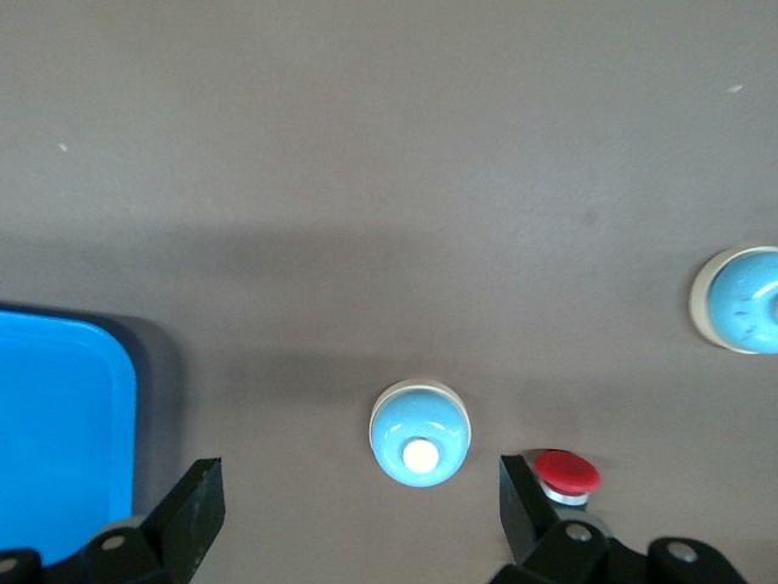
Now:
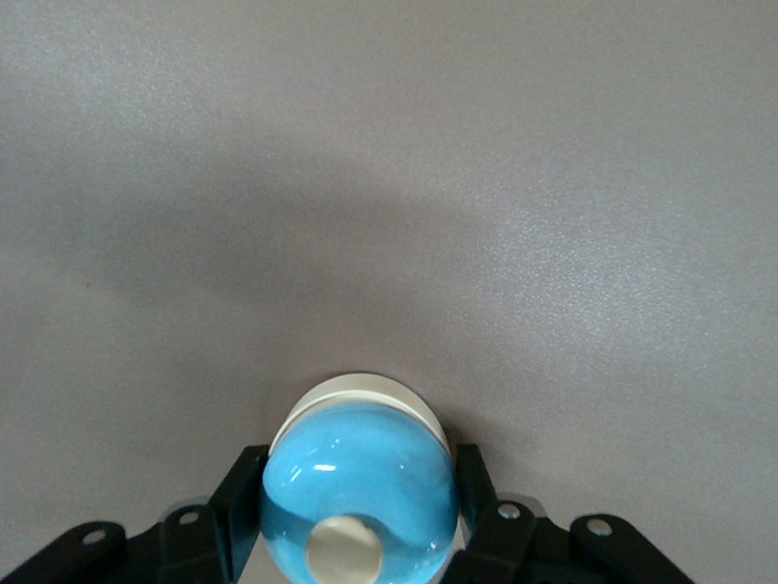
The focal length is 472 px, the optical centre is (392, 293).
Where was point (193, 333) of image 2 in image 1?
[318, 387]
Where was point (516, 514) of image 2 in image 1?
on the gripper
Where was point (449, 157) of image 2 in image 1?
[406, 261]
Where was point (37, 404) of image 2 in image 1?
[256, 447]
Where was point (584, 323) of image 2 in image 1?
[501, 314]
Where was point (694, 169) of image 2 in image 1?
[526, 223]
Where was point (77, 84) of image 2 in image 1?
[224, 292]
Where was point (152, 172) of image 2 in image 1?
[272, 319]
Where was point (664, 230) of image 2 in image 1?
[523, 257]
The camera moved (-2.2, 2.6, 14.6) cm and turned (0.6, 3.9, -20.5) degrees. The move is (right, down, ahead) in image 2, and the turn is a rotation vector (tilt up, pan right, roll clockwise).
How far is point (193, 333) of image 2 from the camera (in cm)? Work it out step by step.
Same point in image 1: (318, 387)
Lens distortion: small
Corrected for the turn = (318, 387) rotated by (-0.6, -3.9, 20.5) degrees = (255, 355)
Disparity in x = 255 - 193 = 62 px
Pixels from centre = 255 - 392 = -137 px
Depth = (focal length * move right - pixels from centre * move ahead) / disparity = (472 * (-2.2) - (-137) * 14.6) / 62 = (-1038.4 - (-2000.2)) / 62 = 961.8 / 62 = 15.5 cm
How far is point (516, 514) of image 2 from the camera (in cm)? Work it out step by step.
Same point in image 1: it moves with the camera, so can't triangulate
Estimated depth: about 11.1 cm
